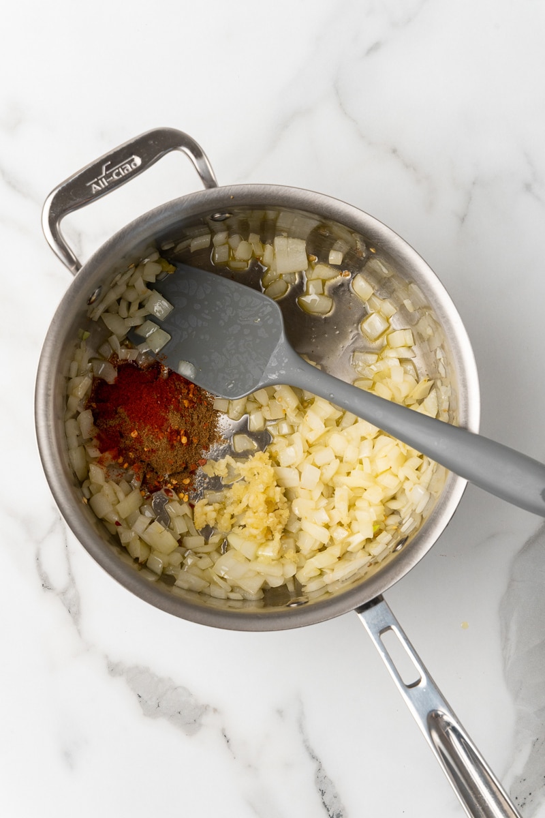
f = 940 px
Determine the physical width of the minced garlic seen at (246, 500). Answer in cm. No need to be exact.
I'd estimate 5cm.
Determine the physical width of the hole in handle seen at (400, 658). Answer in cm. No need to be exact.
I'd estimate 1cm.
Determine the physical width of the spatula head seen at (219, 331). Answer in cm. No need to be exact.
I'd estimate 6cm.
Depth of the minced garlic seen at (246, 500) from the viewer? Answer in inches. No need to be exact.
About 20in from the camera.
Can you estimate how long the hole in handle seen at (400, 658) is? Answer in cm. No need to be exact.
My estimate is 4cm.
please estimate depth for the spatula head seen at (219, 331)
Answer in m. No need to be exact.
The spatula head seen at (219, 331) sits about 0.51m away.
